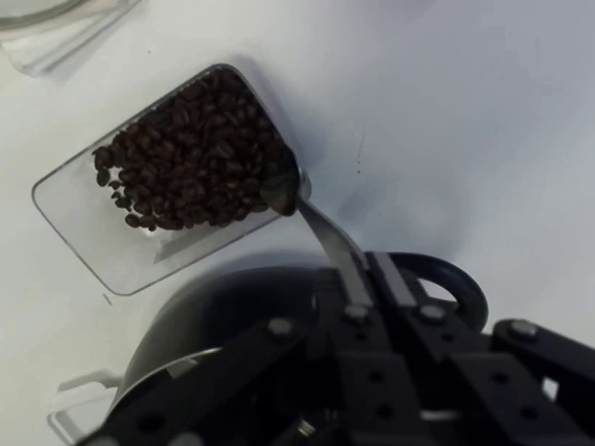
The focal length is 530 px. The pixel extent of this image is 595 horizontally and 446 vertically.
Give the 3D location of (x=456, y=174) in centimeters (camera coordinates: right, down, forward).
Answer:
(10.1, -3.1, 34.7)

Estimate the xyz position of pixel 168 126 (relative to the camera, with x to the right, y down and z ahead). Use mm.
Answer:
(-77, -58, 313)

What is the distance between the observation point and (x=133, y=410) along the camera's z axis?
9.3 cm

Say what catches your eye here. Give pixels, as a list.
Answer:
- slim spoon [331, 236]

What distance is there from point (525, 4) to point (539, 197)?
0.12 meters

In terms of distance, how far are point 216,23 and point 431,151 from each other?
152 mm

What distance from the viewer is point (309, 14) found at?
308 mm

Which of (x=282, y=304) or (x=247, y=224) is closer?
(x=282, y=304)

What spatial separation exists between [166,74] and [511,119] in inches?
8.31

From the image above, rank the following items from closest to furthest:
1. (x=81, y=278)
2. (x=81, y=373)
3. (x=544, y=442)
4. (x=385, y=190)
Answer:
(x=544, y=442) < (x=385, y=190) < (x=81, y=278) < (x=81, y=373)

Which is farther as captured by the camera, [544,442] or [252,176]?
[252,176]

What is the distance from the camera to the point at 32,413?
0.48 metres

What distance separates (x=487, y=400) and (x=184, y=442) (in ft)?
0.17

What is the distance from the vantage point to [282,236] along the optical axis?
37.6 centimetres

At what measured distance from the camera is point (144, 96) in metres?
0.34

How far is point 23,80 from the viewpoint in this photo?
13.14 inches

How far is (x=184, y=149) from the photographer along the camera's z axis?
1.039 feet

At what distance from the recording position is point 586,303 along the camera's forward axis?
385 millimetres
